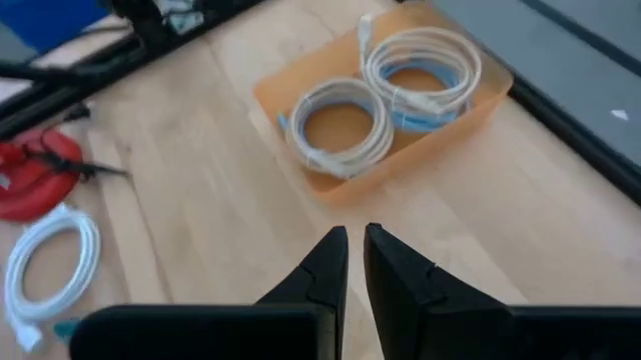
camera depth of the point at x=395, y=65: 0.439 metres.
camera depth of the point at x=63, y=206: 0.451 metres.
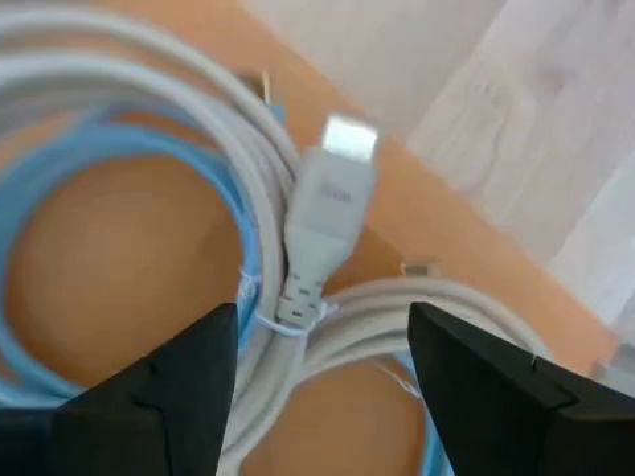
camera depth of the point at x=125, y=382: 0.063 metres.
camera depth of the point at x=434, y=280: 0.151 metres.
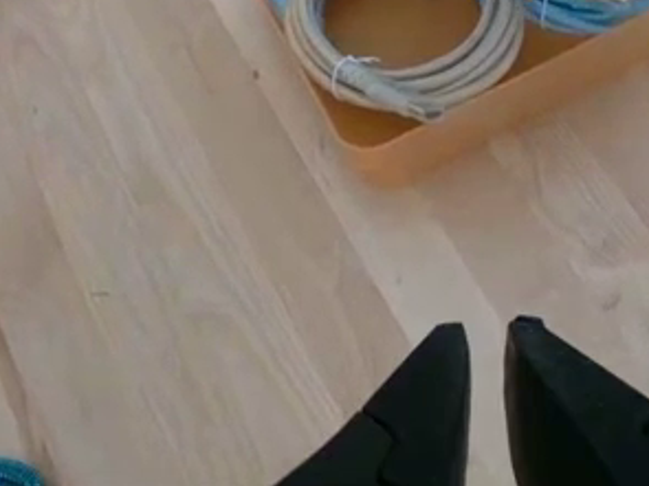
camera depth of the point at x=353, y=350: 0.373 metres.
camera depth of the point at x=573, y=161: 0.384 metres.
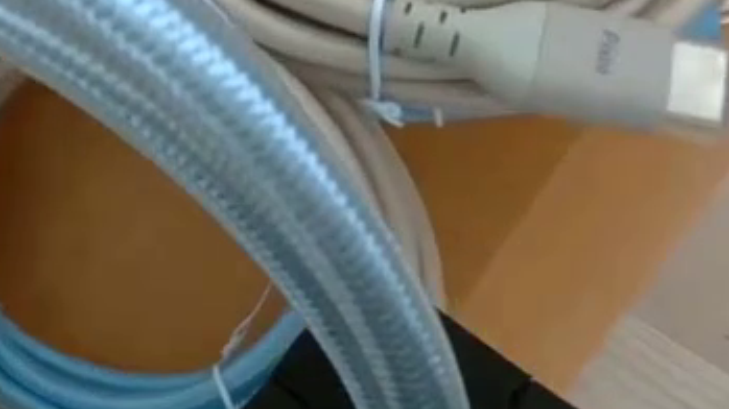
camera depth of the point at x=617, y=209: 0.188 metres.
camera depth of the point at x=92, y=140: 0.181 metres.
